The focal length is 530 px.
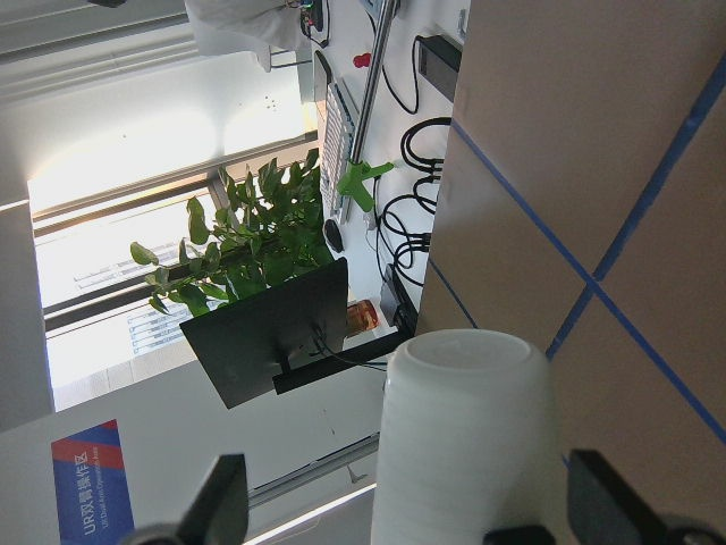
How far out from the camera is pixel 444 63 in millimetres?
638

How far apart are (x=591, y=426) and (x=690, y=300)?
21.4 centimetres

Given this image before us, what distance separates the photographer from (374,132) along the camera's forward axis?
1.002 m

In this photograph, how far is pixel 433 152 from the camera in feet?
2.470

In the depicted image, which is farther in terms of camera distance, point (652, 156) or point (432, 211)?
point (432, 211)

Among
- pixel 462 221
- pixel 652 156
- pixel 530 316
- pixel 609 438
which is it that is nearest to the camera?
pixel 652 156

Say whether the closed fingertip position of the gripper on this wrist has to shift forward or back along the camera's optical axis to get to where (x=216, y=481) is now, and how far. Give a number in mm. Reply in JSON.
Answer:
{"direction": "back", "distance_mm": 33}

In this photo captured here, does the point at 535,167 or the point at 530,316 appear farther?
the point at 530,316

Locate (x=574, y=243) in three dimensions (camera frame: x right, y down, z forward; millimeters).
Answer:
(180, -25, 453)

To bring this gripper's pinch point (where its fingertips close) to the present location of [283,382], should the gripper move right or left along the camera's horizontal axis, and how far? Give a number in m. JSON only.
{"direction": "left", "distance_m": 0.186}

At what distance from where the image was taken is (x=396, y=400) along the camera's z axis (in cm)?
17.6

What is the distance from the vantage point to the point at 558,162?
1.433 feet

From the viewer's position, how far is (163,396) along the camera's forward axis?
2552mm

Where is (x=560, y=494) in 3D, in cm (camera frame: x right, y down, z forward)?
(6.3, 7.1, 16.9)

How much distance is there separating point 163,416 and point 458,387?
2610 mm

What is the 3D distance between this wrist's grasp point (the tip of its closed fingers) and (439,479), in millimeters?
13

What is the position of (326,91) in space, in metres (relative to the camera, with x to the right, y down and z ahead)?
(-0.086, -0.396, 1.156)

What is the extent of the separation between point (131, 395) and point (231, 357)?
1.789 m

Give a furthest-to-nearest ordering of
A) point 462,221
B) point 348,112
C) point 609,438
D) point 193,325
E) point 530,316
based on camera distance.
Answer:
point 348,112 > point 193,325 > point 462,221 > point 530,316 > point 609,438

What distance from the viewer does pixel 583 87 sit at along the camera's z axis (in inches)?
15.10

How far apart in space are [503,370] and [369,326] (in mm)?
1339

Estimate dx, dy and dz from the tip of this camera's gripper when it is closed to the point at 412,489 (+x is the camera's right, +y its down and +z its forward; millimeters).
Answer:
(3, 11, 8)

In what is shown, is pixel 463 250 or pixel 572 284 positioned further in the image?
pixel 463 250

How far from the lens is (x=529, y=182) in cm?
48.2

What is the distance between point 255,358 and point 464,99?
0.746 meters

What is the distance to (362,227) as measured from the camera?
1.294 meters

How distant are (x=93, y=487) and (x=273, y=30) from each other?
2058mm
